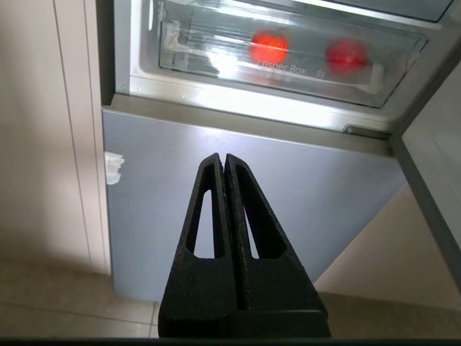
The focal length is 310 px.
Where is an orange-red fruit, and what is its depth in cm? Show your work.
Location: (269, 47)
Endpoints: (250, 45), (287, 52)
Span in the image = sqrt((287 - 250)^2 + (52 - 45)^2) = 38 px
True span: about 6.8 cm
Distance = focal length * true span / span in the image = 310 * 6.8 / 38 = 55.5 cm
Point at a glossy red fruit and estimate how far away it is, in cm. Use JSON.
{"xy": [346, 54], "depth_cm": 56.7}
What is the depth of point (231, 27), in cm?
54.9
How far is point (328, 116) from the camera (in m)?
0.642
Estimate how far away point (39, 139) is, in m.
0.740
